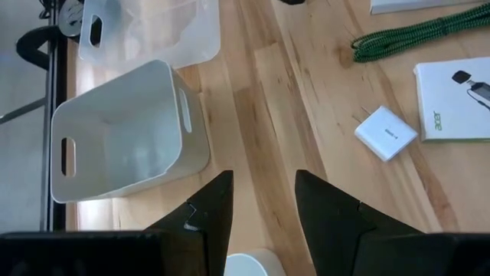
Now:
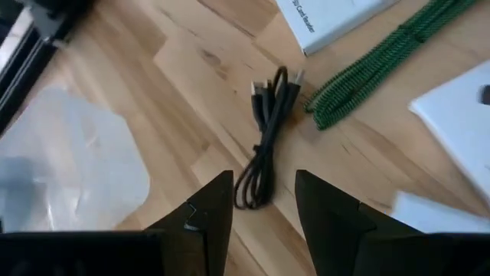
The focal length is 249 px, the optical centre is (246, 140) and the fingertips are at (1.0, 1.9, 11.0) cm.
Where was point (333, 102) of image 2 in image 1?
[370, 47]
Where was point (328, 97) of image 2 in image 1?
[369, 43]
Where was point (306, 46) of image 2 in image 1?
[375, 5]
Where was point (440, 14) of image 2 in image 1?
[468, 20]
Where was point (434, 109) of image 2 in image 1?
[426, 73]
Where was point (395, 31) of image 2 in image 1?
[433, 20]
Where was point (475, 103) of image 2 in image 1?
[450, 79]
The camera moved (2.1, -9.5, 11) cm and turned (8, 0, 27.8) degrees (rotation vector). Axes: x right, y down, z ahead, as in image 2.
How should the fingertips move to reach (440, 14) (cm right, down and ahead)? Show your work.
Same point in image 1: (468, 20)
Lens distortion: small
Without the rotation = (468, 20) rotated by (-8, 0, -27.8) degrees = (383, -21)
Shift in x = 383 - 440 = -57 px
Pixels from centre = 383 - 246 = 137 px
Depth = (focal length × move right - pixels from centre × move ahead) / shift = (249 × 2.1 - 137 × 11) / (-57) = (522.9 - 1507) / (-57) = -984.1 / (-57) = 17.3 cm
Right of the camera ≈ 13.7 cm
Down from the camera ≈ -8.9 cm
From the fingertips = (right, down, depth) - fingertips = (13.7, -8.9, 17.3) - (1.0, 1.9, 11.0) = (12.7, -10.8, 6.3) cm
Between the fingers? no
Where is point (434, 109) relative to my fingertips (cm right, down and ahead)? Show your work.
Same point in image 1: (426, 73)
Lens distortion: small
Without the rotation = (426, 73) rotated by (-8, 0, -27.8) degrees = (376, 36)
Shift in y = 36 - 109 = -73 px
Pixels from centre = 36 - 140 = -104 px
Depth = (focal length × move down - pixels from centre × move ahead) / shift = (249 × (-9.5) - (-104) × 11) / (-73) = (-2365.5 - (-1144)) / (-73) = -1221.5 / (-73) = 16.7 cm
Right of the camera = (x - centre x) × depth / focal length = (434 - 246) × 16.7 / 249 = 12.6 cm
Down from the camera = (y - centre y) × depth / focal length = (109 - 140) × 16.7 / 249 = -2.1 cm
From the fingertips = (right, down, depth) - fingertips = (12.6, -2.1, 16.7) - (1.0, 1.9, 11.0) = (11.6, -4.0, 5.7) cm
Between the fingers? no
